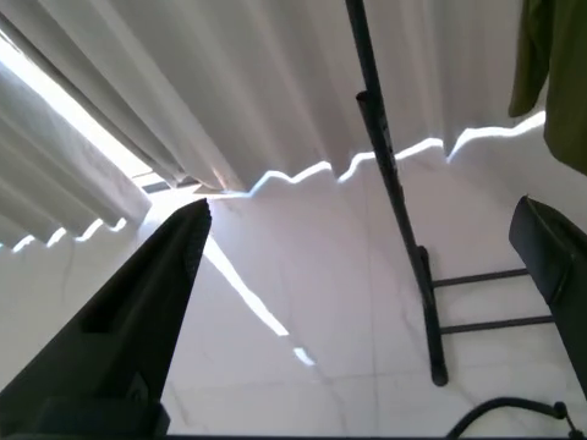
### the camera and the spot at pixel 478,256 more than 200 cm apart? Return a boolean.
False

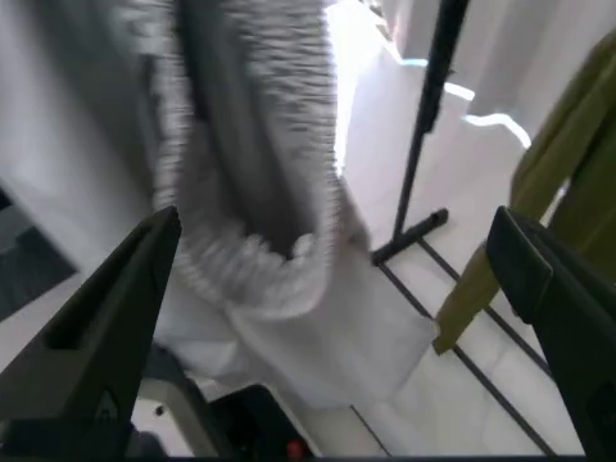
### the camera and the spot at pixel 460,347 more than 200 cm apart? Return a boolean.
False

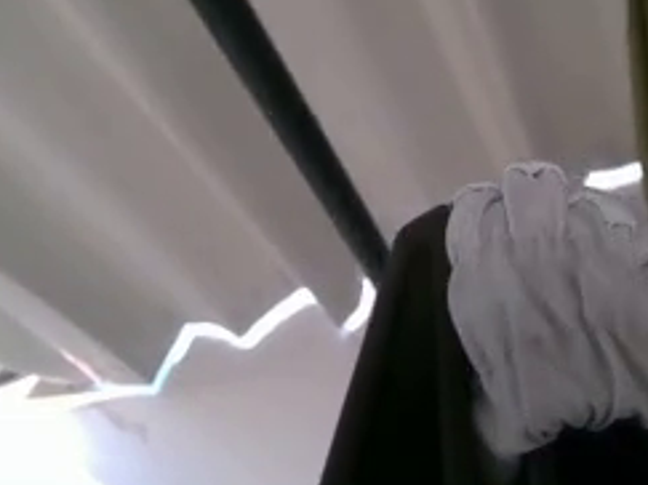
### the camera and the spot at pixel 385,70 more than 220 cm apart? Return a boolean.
False

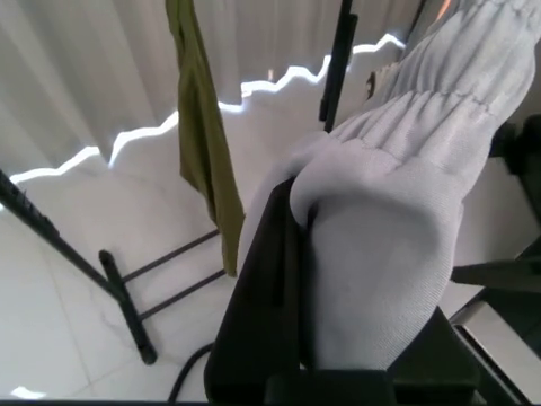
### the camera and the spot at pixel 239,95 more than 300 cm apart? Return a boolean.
False

